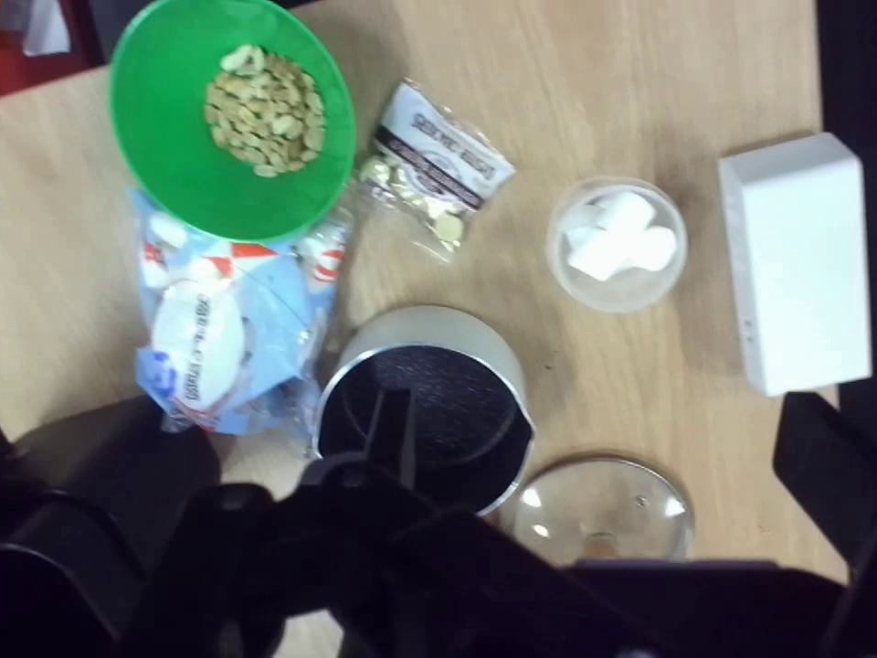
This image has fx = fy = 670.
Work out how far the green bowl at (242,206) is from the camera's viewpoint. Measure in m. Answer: 0.493 m.
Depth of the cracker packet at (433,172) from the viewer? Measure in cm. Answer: 50.2 cm.
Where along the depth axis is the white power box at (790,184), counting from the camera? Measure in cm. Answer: 45.7 cm.
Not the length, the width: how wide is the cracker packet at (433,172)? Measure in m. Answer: 0.095 m.
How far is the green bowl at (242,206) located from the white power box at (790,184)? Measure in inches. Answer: 15.3 in.
